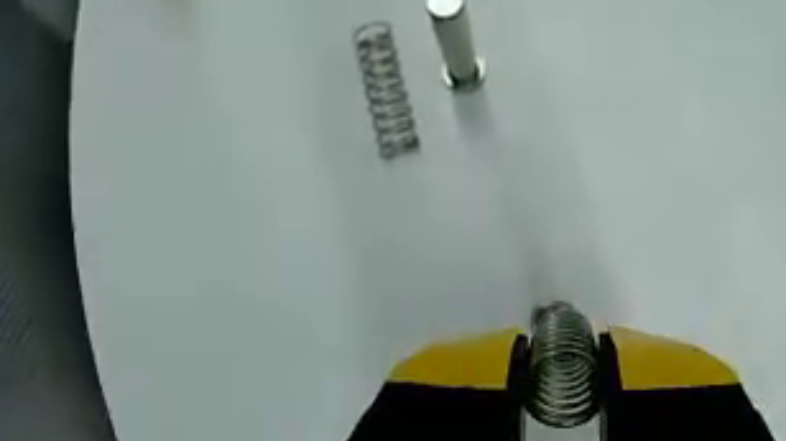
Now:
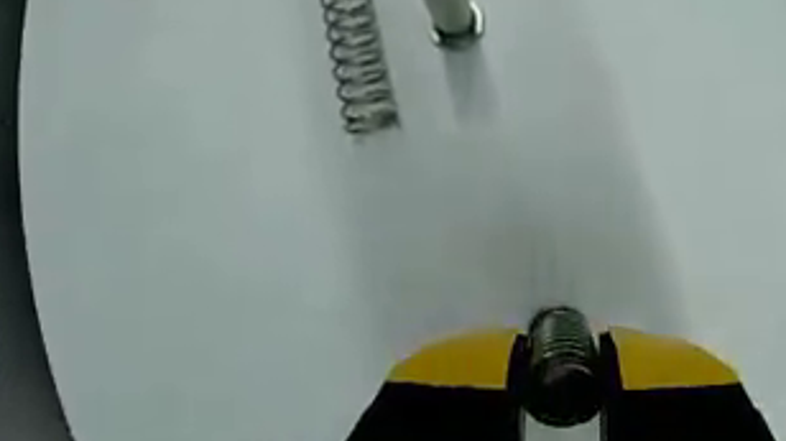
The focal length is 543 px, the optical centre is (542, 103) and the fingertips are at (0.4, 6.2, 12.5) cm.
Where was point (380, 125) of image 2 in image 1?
[405, 150]
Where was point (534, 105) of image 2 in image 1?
[533, 139]
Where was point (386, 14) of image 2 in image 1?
[408, 63]
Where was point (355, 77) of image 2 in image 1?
[387, 112]
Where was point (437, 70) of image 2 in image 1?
[449, 107]
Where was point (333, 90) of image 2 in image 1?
[368, 123]
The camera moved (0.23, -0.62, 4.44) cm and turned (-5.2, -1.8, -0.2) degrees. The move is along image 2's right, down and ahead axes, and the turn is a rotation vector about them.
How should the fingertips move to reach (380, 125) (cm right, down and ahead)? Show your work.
Same point in image 1: (405, 150)
Lens distortion: small
Corrected for the turn = (405, 150) rotated by (5.2, 1.8, 0.2) degrees = (423, 100)
Disparity in x = 423 - 380 = 43 px
Pixels from centre = 423 - 542 = -119 px
Depth = (focal length * move right - pixels from centre * move ahead) / disparity = (543 * 0.23 - (-119) * 4.44) / 43 = (124.89 - (-528.36)) / 43 = 653.25 / 43 = 15.2 cm
Right of the camera ≈ -4.7 cm
Down from the camera ≈ 0.7 cm
From the fingertips = (right, down, depth) - fingertips = (-4.7, 0.7, 15.2) - (0.4, 6.2, 12.5) = (-5.1, -5.5, 2.7) cm
Between the fingers? no
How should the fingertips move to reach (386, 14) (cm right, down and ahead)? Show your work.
Same point in image 1: (408, 63)
Lens distortion: small
Corrected for the turn = (408, 63) rotated by (5.2, 1.8, 0.2) degrees = (425, 13)
Disparity in x = 425 - 386 = 39 px
Pixels from centre = 425 - 542 = -117 px
Depth = (focal length * move right - pixels from centre * move ahead) / disparity = (543 * 0.23 - (-117) * 4.44) / 39 = (124.89 - (-519.48)) / 39 = 644.37 / 39 = 16.5 cm
Right of the camera ≈ -4.9 cm
Down from the camera ≈ -2.8 cm
From the fingertips = (right, down, depth) - fingertips = (-4.9, -2.8, 16.5) - (0.4, 6.2, 12.5) = (-5.3, -9.0, 4.0) cm
Between the fingers? no
